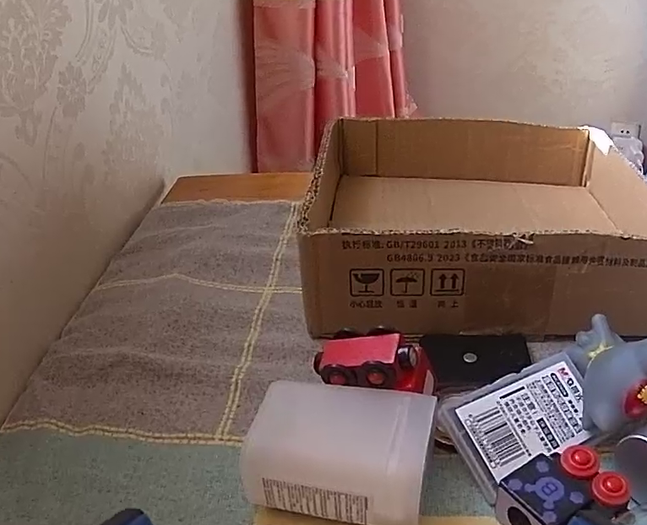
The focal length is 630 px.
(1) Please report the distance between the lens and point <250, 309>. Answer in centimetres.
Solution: 43.1 centimetres.
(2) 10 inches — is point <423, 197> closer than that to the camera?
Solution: Nope.
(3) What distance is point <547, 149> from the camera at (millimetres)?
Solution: 573 millimetres.
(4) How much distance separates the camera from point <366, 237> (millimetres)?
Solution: 362 millimetres.
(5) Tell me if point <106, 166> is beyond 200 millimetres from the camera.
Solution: Yep.
